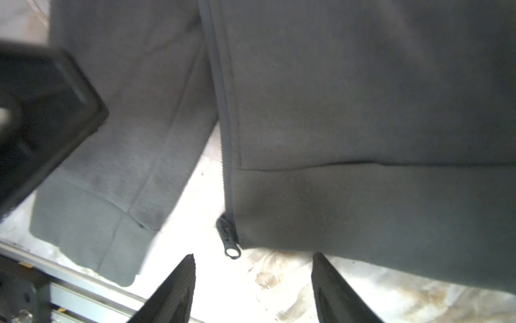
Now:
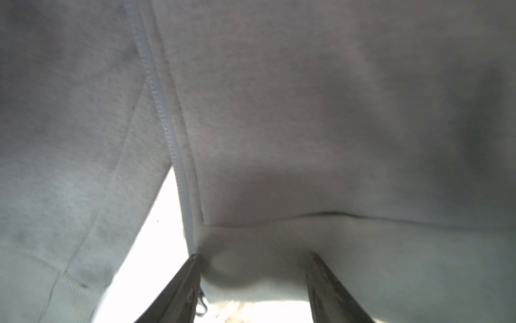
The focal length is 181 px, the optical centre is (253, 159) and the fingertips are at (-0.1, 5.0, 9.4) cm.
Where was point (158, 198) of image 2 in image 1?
[205, 150]
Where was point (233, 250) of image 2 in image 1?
[267, 194]
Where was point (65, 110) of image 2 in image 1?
[137, 76]
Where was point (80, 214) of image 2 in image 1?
[141, 165]
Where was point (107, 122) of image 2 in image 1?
[168, 85]
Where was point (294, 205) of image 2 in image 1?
[327, 152]
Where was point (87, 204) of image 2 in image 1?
[147, 156]
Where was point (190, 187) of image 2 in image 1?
[232, 133]
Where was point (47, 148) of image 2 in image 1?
[121, 109]
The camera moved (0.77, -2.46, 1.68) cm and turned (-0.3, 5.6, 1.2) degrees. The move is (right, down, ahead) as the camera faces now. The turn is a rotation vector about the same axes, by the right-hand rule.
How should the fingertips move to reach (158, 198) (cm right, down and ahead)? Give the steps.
Match in image 1: (205, 150)
Lens distortion: small
With the camera's turn undone = (205, 150) rotated by (0.3, -5.6, -1.2) degrees = (185, 150)
Parallax in y = 150 - 198 = -48 px
Pixels from centre = 150 - 159 = -9 px
Depth = (focal length · move down - pixels from centre · move ahead) / parallax = (181 · (-2.46) - (-9) · 1.68) / (-48) = (-445.26 - (-15.12)) / (-48) = -430.14 / (-48) = 9.0 cm
Right of the camera = (x - centre x) · depth / focal length = (158 - 253) · 9.0 / 181 = -4.7 cm
Down from the camera = (y - centre y) · depth / focal length = (198 - 159) · 9.0 / 181 = 1.9 cm
Offset = (right, down, depth) - fingertips = (-4.7, 1.9, 9.0) - (-0.1, 5.0, 9.4) = (-4.6, -3.1, -0.4) cm
If I closed now, would that point be between the fingertips? no
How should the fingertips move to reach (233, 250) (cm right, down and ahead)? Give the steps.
Match in image 1: (267, 194)
Lens distortion: small
With the camera's turn undone = (267, 194) rotated by (0.3, -5.6, -1.2) degrees = (250, 193)
Parallax in y = 193 - 250 = -57 px
Pixels from centre = 193 - 159 = 34 px
Depth = (focal length · move down - pixels from centre · move ahead) / parallax = (181 · (-2.46) - 34 · 1.68) / (-57) = (-445.26 - 57.12) / (-57) = -502.38 / (-57) = 8.8 cm
Right of the camera ≈ -1.0 cm
Down from the camera ≈ 4.2 cm
Offset = (right, down, depth) - fingertips = (-1.0, 4.2, 8.8) - (-0.1, 5.0, 9.4) = (-0.9, -0.8, -0.6) cm
If I closed now, would that point be between the fingertips? maybe
